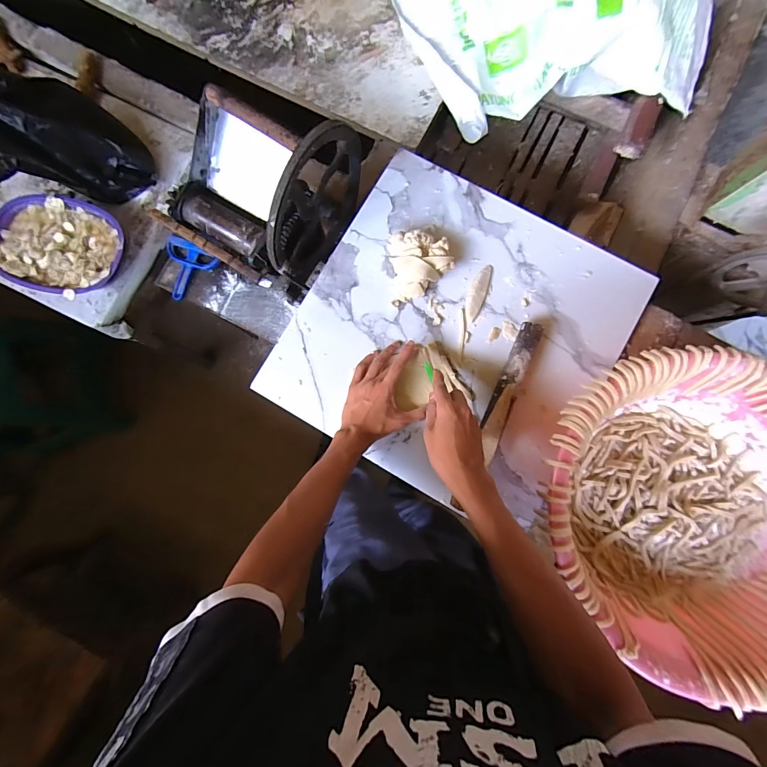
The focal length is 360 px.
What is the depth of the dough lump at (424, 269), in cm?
58.0
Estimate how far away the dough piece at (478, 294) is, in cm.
59.1
